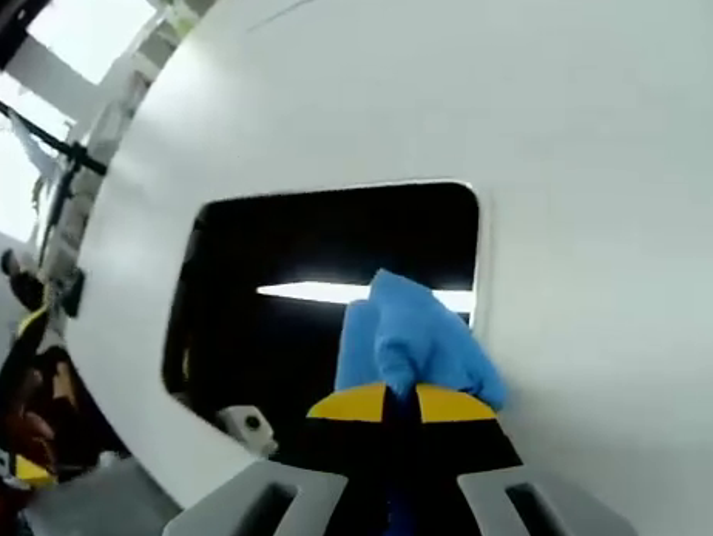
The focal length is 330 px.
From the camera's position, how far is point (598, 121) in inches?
4.71

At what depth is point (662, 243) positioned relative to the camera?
0.308ft

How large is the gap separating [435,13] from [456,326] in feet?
0.794

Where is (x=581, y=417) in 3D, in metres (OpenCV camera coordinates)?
(0.087, 0.063, 0.097)

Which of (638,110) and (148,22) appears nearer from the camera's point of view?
(638,110)

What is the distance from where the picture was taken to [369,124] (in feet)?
0.629

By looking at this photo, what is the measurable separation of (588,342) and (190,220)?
11.94 inches

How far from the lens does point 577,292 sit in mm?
111

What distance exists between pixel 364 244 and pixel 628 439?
6.10 inches

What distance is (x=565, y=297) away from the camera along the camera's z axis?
0.373ft

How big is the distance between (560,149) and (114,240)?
0.530 m

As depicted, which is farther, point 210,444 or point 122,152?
point 122,152

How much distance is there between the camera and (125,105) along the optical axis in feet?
10.700

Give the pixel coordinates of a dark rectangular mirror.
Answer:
(314, 286)

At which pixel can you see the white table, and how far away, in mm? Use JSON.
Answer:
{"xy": [616, 93], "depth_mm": 116}

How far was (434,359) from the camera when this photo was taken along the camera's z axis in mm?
114

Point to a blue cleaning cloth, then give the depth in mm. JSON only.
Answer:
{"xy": [405, 340], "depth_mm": 116}

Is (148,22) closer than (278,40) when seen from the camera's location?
No

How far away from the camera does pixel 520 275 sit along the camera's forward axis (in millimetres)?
126

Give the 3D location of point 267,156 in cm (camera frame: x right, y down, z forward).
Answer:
(-7.0, -8.4, 23.4)
